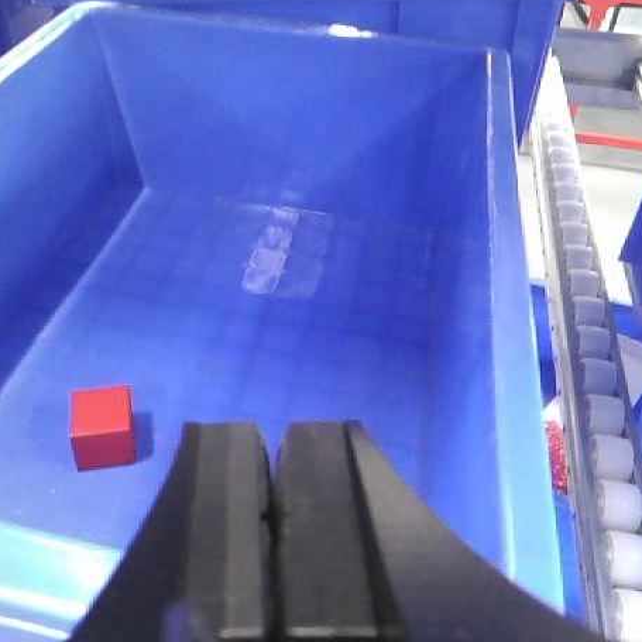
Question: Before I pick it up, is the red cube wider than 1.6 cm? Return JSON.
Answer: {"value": true}

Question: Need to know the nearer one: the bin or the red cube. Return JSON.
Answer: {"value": "bin"}

